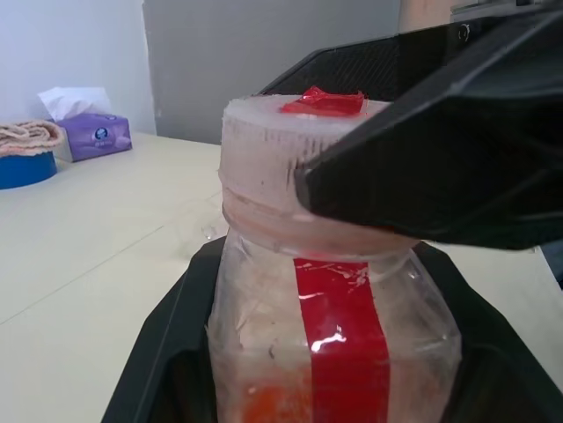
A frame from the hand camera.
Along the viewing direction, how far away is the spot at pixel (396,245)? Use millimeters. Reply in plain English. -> The image puts the spot at pixel (396,245) at a depth of 62 millimeters.
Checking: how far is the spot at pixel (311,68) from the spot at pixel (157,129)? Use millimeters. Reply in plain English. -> The spot at pixel (157,129) lies at a distance from the spot at pixel (311,68) of about 873 millimeters.
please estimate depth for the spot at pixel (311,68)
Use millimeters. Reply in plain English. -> The distance from the camera to the spot at pixel (311,68) is 91 millimeters.
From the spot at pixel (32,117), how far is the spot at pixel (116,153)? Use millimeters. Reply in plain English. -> The spot at pixel (32,117) and the spot at pixel (116,153) sit about 145 millimeters from each other.
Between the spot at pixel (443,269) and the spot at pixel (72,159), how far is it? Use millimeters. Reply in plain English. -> Measured in 3D, the distance from the spot at pixel (72,159) to the spot at pixel (443,269) is 658 millimeters.
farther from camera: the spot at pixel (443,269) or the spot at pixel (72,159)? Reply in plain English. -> Of the spot at pixel (443,269) and the spot at pixel (72,159), the more distant from the viewpoint is the spot at pixel (72,159).
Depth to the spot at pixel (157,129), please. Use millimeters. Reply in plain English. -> The estimated depth of the spot at pixel (157,129) from the camera is 880 millimeters.
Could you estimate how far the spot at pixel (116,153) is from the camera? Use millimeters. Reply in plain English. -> The spot at pixel (116,153) lies at roughly 650 millimeters from the camera.
